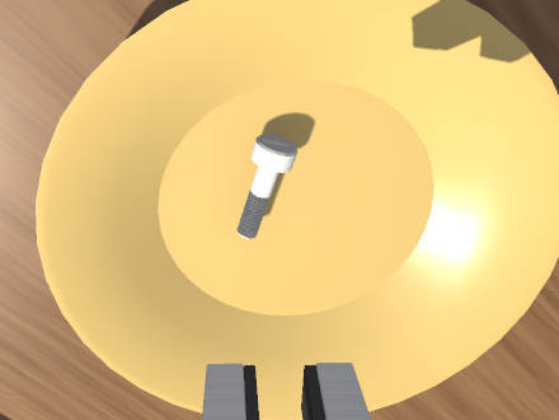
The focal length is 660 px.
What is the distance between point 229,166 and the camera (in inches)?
7.12

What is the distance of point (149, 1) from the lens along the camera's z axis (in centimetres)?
15.8

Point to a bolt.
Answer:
(269, 163)

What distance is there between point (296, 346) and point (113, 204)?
0.077 metres

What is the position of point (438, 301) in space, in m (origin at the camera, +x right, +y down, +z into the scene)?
(0.047, 0.027, 0.206)

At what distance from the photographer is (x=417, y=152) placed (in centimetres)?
18.6

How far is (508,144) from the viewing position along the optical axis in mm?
176

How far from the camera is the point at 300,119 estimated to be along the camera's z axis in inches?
6.93

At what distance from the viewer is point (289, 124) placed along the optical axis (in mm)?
176

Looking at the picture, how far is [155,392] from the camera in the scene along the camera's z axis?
7.93 inches

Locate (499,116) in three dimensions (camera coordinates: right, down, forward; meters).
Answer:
(0.054, -0.023, 0.171)

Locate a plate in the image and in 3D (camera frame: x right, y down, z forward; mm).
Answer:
(361, 215), at (23, 2, 195)

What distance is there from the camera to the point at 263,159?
0.555 feet
